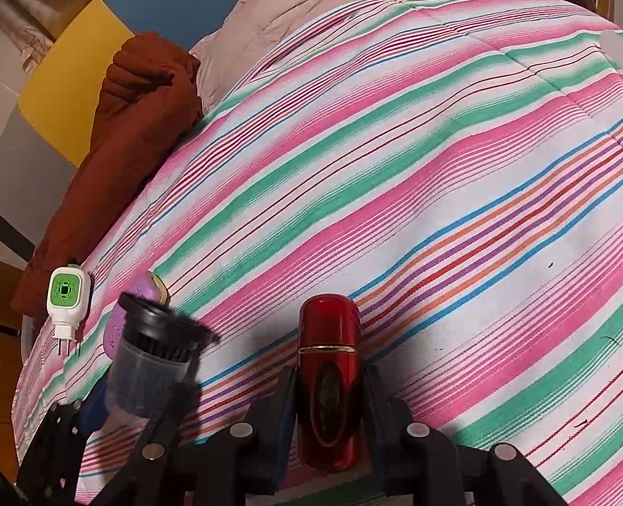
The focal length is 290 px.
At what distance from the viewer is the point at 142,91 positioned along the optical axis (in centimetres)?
28.0

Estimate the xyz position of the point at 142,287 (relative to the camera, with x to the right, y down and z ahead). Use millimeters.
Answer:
(-118, 20, 179)

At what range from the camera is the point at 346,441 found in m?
0.09

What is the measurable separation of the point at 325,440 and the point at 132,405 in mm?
118

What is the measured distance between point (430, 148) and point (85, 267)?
14.94 inches

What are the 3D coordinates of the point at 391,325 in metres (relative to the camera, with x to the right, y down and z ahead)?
(0.035, 0.031, 0.122)

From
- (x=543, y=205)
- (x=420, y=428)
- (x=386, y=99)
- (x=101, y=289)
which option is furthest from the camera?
(x=101, y=289)

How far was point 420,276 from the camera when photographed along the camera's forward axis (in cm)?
12.4

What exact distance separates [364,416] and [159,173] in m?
0.28

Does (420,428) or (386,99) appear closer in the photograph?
(420,428)

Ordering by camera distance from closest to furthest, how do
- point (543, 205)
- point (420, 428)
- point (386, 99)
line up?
point (420, 428), point (543, 205), point (386, 99)

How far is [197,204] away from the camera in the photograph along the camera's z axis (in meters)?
0.22

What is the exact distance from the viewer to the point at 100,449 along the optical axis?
0.557ft

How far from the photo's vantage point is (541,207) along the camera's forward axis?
0.362ft

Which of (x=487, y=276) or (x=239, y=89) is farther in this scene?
(x=239, y=89)

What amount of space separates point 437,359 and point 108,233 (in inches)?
13.48

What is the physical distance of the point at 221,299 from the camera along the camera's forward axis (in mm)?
170

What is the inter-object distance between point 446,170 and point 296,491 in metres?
0.18

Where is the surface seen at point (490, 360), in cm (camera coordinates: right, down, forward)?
(7.3, 4.1, 9.7)

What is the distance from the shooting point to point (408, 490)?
2.21 inches

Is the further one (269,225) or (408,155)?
(269,225)

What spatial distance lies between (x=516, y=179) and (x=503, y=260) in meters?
0.05

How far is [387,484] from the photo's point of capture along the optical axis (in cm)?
5.7
